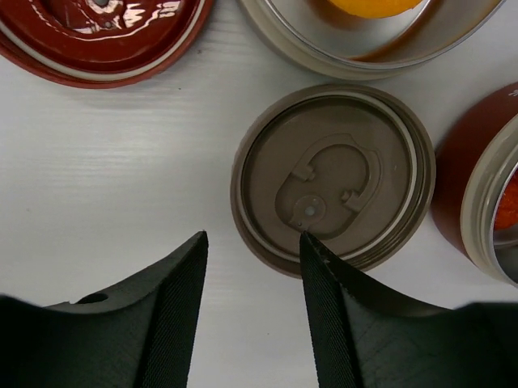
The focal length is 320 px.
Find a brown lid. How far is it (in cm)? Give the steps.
Location: (333, 166)
Edges: (232, 185), (433, 171)
Span in the image = sqrt((433 - 232)^2 + (185 - 171)^2) = 201 px
Real span ≈ 11.4 cm
Depth = focal length * real span / span in the image = 320 * 11.4 / 201 = 18.1 cm
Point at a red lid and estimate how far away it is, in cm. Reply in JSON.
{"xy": [83, 44], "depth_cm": 14.5}
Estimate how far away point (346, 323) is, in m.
0.07
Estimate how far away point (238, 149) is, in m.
0.17
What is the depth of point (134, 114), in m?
0.17
